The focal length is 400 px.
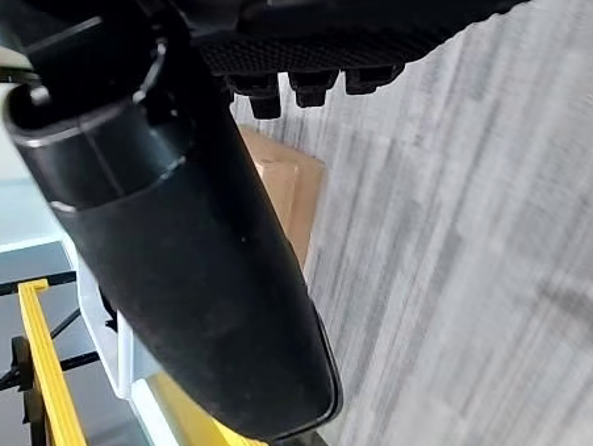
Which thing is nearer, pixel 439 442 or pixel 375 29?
pixel 375 29

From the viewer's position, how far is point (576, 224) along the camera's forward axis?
61.0 centimetres

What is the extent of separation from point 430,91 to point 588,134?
0.27 meters

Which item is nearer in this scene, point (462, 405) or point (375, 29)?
point (375, 29)

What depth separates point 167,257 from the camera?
0.06 meters

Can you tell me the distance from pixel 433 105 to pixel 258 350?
786 mm

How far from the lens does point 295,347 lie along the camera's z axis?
77mm

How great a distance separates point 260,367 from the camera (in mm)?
74

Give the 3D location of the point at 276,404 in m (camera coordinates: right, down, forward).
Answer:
(-0.004, 0.036, 0.080)

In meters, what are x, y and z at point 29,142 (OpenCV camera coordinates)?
(-0.034, -0.010, 0.049)

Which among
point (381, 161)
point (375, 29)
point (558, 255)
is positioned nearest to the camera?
point (375, 29)

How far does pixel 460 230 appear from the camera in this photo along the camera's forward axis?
752 millimetres

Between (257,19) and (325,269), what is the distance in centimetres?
103.0

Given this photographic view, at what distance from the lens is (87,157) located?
0.163 ft

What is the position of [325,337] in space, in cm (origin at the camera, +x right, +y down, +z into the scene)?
(0.6, 2.5, 8.8)

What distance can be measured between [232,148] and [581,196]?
0.68 metres

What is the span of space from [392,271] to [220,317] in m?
0.86

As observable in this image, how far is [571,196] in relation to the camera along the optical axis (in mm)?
610

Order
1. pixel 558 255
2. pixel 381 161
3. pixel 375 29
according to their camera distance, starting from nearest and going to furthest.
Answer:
pixel 375 29 → pixel 558 255 → pixel 381 161

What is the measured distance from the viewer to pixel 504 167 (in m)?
0.68

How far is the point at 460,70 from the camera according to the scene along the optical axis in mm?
719

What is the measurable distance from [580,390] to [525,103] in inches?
17.46
